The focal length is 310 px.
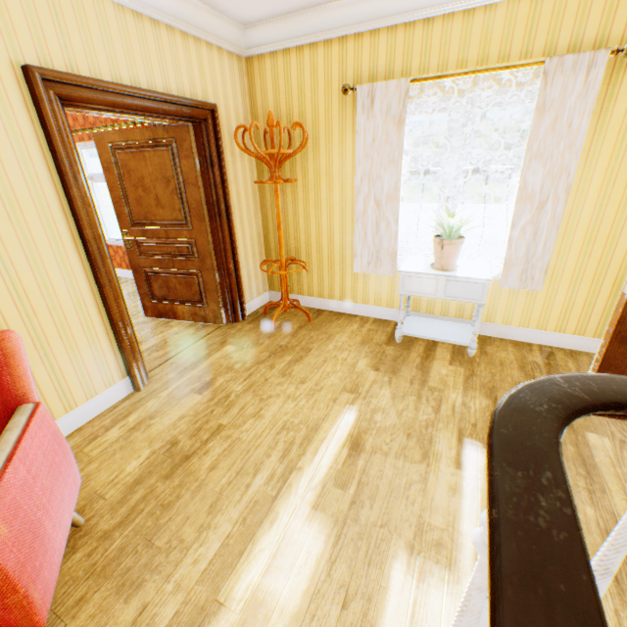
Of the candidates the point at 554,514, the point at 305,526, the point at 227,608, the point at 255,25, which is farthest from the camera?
the point at 255,25

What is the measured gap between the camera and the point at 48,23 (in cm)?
198

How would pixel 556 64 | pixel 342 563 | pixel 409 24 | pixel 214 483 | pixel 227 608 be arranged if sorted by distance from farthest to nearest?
pixel 409 24, pixel 556 64, pixel 214 483, pixel 342 563, pixel 227 608

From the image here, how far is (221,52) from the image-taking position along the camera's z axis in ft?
10.7

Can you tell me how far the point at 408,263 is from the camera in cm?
330

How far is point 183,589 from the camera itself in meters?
1.51

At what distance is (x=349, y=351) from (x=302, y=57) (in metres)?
3.14

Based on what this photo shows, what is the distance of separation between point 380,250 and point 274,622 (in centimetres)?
321

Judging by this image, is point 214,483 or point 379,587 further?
point 214,483

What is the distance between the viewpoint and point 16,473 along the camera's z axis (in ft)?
3.89

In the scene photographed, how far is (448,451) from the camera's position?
7.14 ft

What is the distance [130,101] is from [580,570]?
3.40m

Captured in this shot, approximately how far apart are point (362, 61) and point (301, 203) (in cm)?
153

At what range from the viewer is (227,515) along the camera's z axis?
1828mm

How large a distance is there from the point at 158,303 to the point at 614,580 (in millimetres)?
4695

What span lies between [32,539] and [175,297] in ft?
10.5

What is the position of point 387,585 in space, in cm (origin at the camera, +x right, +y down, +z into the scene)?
(35, 130, 150)

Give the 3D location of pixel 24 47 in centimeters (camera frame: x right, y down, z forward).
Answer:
(-175, -161, 190)

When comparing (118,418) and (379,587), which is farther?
(118,418)

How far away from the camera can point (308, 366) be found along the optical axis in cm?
316

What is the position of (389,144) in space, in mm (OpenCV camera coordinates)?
(760, -1692, 3139)

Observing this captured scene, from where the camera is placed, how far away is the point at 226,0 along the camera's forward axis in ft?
9.22

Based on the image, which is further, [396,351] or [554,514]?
[396,351]
